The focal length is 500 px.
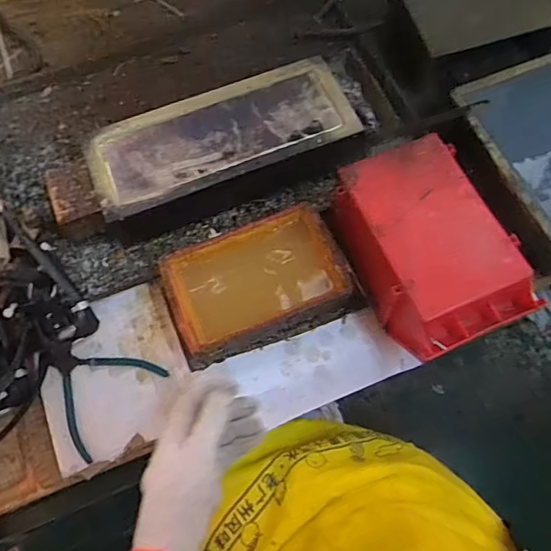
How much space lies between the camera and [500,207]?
2.260 feet

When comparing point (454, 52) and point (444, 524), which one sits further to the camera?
point (454, 52)

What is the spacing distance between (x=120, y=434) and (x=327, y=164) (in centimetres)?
43.9

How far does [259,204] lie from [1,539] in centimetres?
110.5

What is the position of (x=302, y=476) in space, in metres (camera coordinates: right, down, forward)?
(0.031, 0.224, 0.557)

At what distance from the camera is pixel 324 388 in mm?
598

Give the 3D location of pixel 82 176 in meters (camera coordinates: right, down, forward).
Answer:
(-0.244, -0.126, 0.646)

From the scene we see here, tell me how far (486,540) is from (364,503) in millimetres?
124

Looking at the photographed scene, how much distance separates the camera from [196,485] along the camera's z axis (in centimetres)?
41.4

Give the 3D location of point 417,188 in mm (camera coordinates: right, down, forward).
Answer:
(167, -101, 575)

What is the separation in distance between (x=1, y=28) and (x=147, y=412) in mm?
717

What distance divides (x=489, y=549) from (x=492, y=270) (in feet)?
0.921

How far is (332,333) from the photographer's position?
0.630 m

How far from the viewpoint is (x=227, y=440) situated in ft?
1.591

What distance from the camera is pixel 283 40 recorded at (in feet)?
2.601

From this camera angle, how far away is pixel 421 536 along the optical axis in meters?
0.479

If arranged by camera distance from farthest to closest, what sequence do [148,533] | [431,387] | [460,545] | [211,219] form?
[431,387]
[211,219]
[460,545]
[148,533]

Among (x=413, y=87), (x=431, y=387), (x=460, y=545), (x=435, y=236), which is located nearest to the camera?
(x=460, y=545)

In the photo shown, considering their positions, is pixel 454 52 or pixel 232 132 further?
pixel 454 52

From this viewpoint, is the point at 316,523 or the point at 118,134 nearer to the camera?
the point at 316,523

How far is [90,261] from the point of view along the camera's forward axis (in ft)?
2.242

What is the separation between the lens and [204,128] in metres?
0.657

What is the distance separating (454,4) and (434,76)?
0.153 meters
